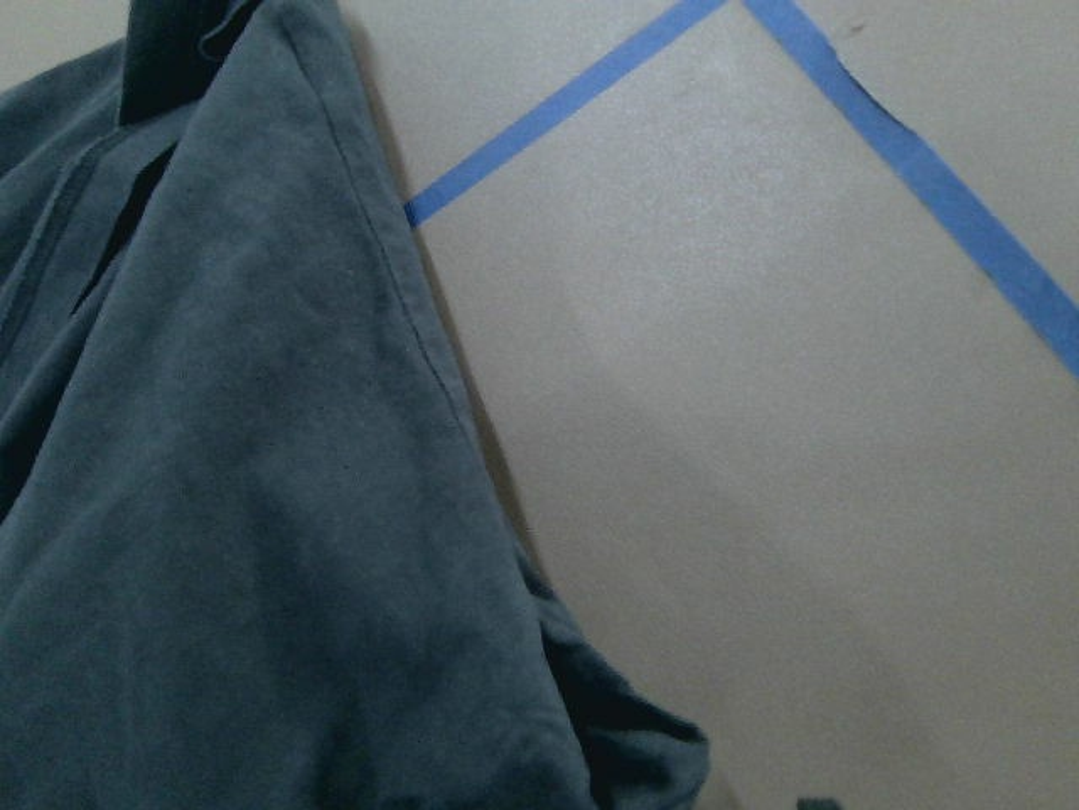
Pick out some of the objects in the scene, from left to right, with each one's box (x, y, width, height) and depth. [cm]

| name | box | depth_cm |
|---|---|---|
| dark gray cloth | [0, 0, 708, 810] | 18.6 |
| blue tape | [405, 0, 320, 228] | 22.9 |
| blue tape | [745, 0, 334, 376] | 17.2 |

